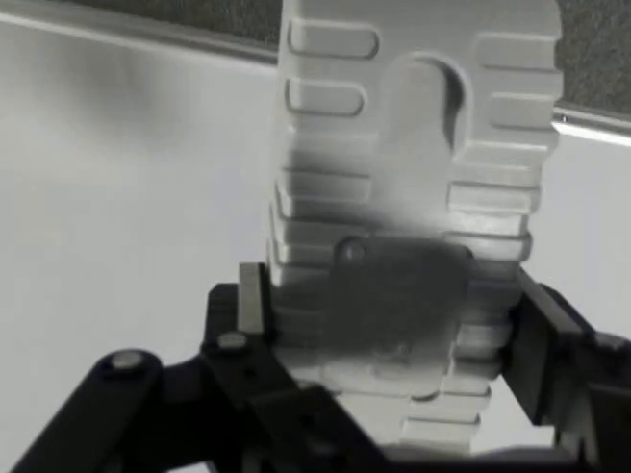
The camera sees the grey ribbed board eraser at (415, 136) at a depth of 14cm.
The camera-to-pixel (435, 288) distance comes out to 15cm.
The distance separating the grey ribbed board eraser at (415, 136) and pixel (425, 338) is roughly 5cm.
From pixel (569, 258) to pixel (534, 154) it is 43cm.
